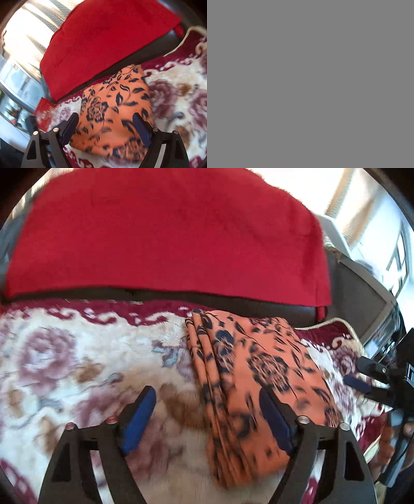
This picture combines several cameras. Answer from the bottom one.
Less than 20 in from the camera: is that where the red cushion at (165,235) is? Answer yes or no. -> Yes
Camera distance of point (88,257)? -> ~9.0 in
Looking at this photo, would you say point (191,409) is nearer to the camera than point (302,418)? Answer yes or no. -> No
Roughly how far is point (191,409) from the red cushion at (165,235) in the actual scene? -> ~13.0 in
point (268,230) vs point (294,449), which is further away -> Point (268,230)
Tell me: point (92,329) or point (263,267), which is nearer the camera? -> Point (92,329)
Not the pixel distance, the real one: how far is point (268,230) from point (302,418)? -> ~18.2 in
Based on this photo, what's the distance between point (92,329) and point (294,449)? -> ~12.6 in
